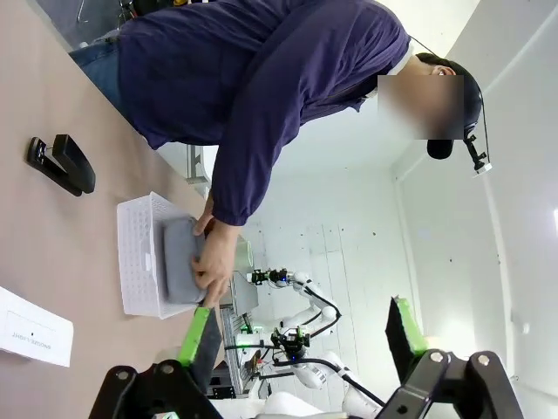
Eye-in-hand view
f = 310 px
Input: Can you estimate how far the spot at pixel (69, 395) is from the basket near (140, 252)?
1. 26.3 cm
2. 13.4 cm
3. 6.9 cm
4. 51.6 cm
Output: 1.
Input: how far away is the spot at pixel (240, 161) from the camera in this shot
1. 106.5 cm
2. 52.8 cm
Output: 2.
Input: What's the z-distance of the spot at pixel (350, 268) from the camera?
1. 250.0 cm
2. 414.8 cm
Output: 2.
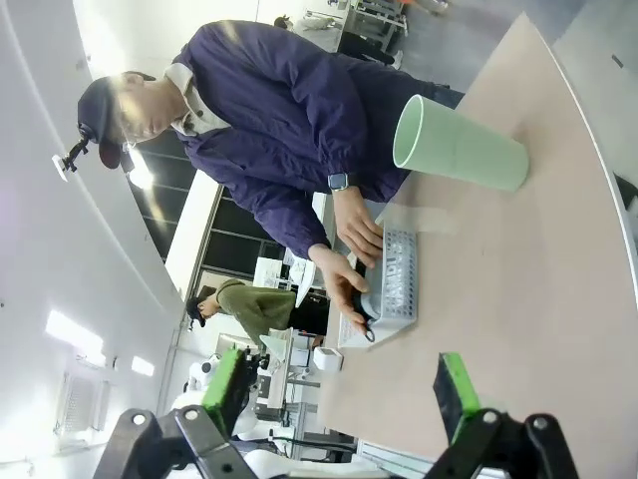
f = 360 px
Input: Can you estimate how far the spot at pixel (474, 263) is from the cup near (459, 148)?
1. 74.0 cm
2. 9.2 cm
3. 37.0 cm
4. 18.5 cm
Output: 4.
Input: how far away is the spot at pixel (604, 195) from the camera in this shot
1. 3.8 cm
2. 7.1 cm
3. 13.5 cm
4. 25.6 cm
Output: 4.
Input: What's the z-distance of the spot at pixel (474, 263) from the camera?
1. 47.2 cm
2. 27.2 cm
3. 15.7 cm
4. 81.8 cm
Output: 1.
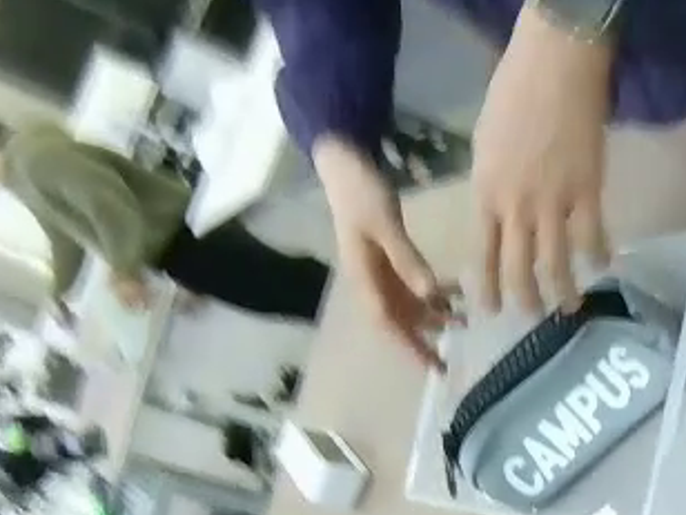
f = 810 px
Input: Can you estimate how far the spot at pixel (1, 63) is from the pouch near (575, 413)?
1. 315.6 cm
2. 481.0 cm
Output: 2.
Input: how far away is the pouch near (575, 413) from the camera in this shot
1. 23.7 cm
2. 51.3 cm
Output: 2.
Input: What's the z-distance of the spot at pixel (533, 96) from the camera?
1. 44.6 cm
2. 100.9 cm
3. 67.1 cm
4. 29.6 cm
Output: 1.
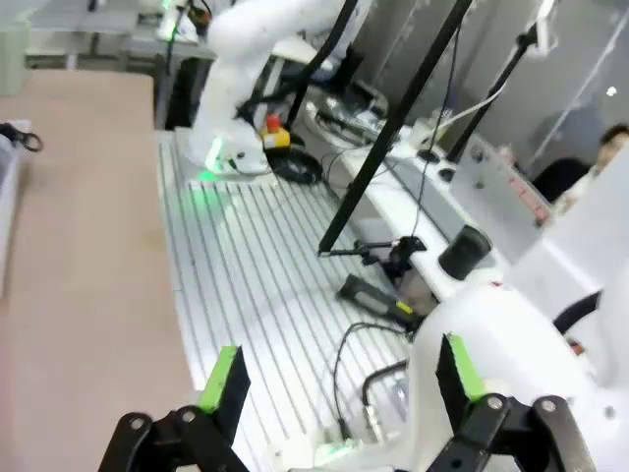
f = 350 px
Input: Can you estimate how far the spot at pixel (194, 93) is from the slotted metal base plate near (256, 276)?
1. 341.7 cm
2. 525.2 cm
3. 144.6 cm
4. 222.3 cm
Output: 4.
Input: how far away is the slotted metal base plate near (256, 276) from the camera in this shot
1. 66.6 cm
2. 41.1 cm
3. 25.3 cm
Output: 1.
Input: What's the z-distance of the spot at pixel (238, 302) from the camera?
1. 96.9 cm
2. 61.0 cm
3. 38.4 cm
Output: 2.
